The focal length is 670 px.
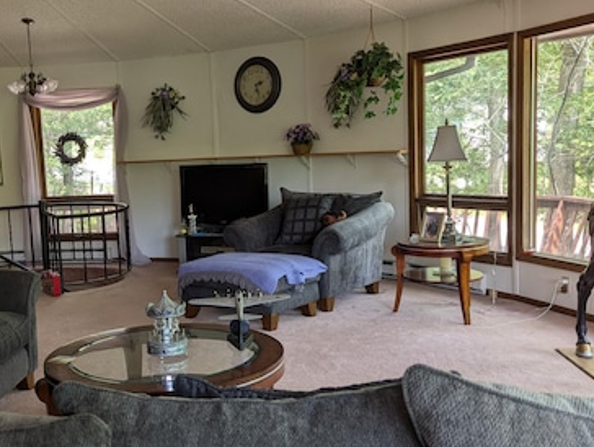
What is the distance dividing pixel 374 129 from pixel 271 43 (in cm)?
149

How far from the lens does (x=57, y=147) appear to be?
26.1ft

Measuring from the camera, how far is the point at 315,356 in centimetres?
401

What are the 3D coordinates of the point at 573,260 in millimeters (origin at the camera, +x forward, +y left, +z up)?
(5051, -1957, -264)

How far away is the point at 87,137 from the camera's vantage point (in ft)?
26.2

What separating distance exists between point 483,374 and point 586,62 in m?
2.49

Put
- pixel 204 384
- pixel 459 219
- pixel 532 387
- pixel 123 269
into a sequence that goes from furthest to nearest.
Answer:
pixel 123 269 > pixel 459 219 > pixel 532 387 > pixel 204 384

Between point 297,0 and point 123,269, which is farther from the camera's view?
point 123,269

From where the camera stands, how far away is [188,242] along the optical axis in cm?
667

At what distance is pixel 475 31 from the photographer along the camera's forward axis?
561 cm

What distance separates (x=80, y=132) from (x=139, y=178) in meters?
0.97

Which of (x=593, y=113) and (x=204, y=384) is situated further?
(x=593, y=113)

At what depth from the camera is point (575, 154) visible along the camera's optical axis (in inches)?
199

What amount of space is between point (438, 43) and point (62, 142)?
4554 mm

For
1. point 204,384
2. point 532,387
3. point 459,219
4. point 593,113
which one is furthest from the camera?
point 459,219

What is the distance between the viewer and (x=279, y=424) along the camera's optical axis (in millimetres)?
894

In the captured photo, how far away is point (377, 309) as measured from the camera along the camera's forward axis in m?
5.19

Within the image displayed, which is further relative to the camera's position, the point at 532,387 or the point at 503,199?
the point at 503,199

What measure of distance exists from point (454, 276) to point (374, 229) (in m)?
0.71

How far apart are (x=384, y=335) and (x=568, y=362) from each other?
1.09 m

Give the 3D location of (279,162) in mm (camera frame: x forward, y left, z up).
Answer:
(7157, 191, 647)

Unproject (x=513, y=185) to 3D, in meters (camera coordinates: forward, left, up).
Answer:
(5.44, -1.66, 0.30)

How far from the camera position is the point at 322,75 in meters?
6.76
